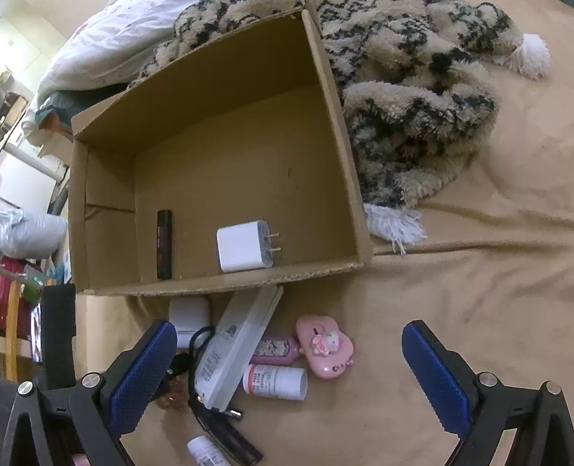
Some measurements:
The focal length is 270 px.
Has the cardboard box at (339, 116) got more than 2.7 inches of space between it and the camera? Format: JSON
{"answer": true}
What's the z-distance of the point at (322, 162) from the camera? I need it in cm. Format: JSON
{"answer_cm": 24.1}
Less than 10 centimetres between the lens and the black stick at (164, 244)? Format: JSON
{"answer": false}
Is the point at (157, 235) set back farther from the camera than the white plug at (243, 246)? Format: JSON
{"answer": true}
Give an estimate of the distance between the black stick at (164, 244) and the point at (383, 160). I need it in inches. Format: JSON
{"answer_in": 9.7}
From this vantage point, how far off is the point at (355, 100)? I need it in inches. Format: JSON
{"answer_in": 8.2}
